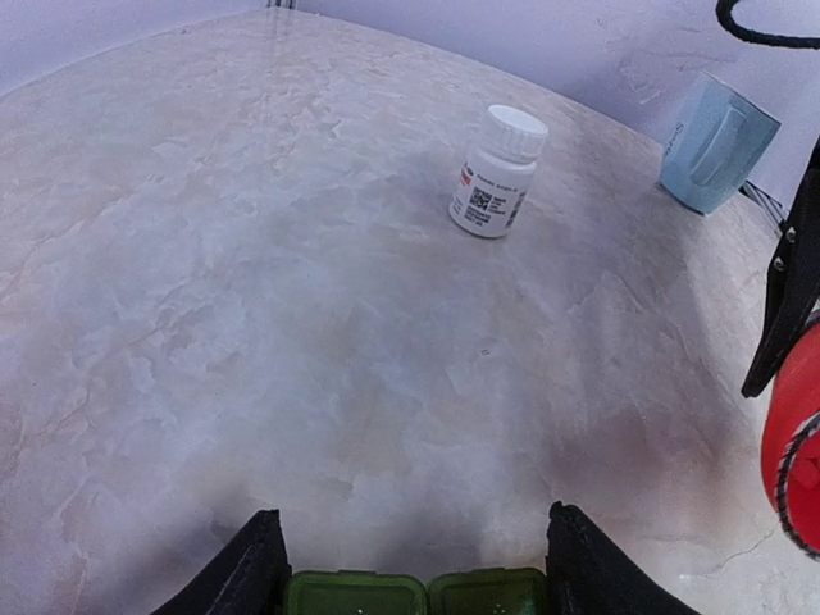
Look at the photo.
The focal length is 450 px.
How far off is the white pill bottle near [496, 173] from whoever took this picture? ~0.192 meters
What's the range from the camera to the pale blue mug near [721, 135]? ~0.272 meters
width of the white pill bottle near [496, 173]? ~0.031 meters
